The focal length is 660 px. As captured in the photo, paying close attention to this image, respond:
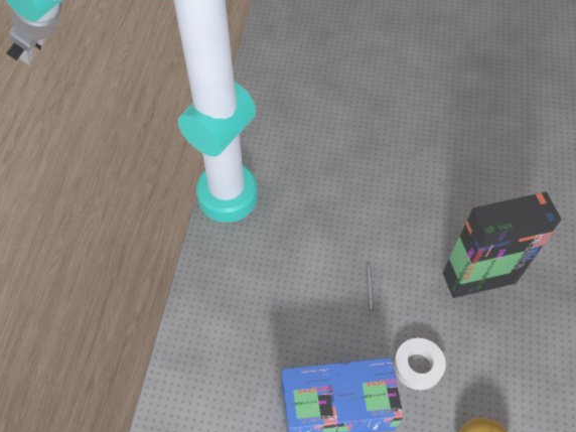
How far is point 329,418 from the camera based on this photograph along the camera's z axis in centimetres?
74.4

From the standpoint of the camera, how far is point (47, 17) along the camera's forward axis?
2.697 feet

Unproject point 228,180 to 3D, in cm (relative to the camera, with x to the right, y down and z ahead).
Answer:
(-8.2, -4.8, 89.8)

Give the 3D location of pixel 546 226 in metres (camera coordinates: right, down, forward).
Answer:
(0.294, 0.012, 0.771)

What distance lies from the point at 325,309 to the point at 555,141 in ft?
1.49

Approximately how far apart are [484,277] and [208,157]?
0.39 m

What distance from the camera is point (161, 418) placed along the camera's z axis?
0.81 m

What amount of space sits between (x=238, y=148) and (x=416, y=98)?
0.36 meters

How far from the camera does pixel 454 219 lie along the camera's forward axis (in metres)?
0.96

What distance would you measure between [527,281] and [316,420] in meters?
0.37

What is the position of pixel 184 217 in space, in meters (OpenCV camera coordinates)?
(-0.315, 0.003, 2.002)

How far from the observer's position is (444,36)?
45.40 inches

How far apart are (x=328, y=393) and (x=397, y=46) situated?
63.7 centimetres

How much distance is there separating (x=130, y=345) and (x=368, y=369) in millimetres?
1154

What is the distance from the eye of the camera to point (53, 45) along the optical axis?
2377 millimetres

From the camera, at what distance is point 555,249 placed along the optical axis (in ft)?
3.08

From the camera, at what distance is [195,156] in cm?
212.0

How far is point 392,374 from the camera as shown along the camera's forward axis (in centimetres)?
77.1
